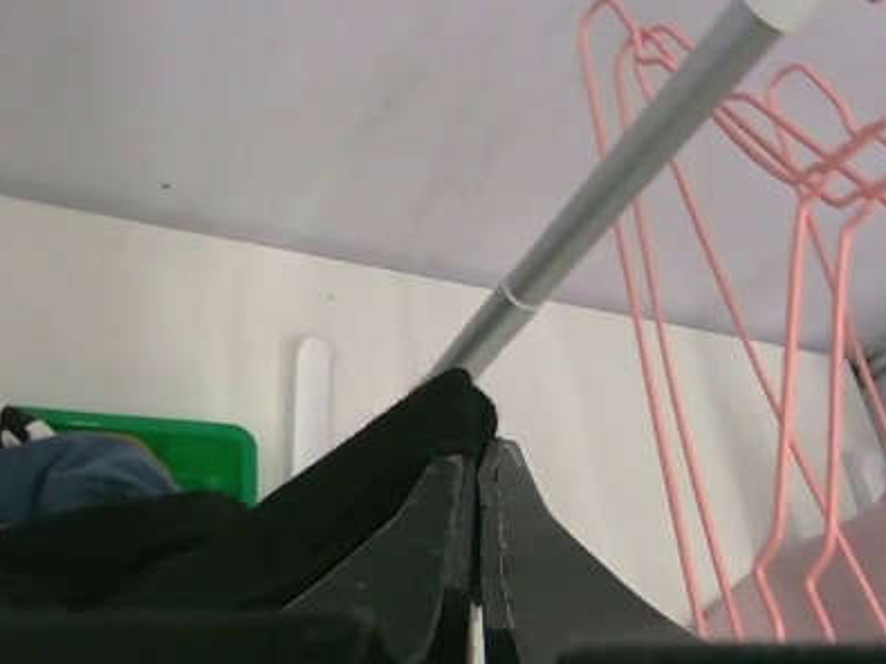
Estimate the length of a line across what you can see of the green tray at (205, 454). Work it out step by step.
Actual span ≈ 14.5 cm
Edge pixels: (37, 416), (256, 468)
Apparent span = √((256 − 37)² + (468 − 416)²) = 225 px
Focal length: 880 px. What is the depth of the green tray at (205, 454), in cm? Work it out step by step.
Distance from the camera = focal length × actual span ÷ apparent span = 880 × 14.5 ÷ 225 = 56.7 cm
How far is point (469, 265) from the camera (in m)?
0.874
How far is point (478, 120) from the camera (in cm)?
71.7
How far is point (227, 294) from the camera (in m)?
0.758
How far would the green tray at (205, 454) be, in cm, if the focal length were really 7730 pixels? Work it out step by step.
Distance from the camera = focal length × actual span ÷ apparent span = 7730 × 14.5 ÷ 225 = 498.2 cm
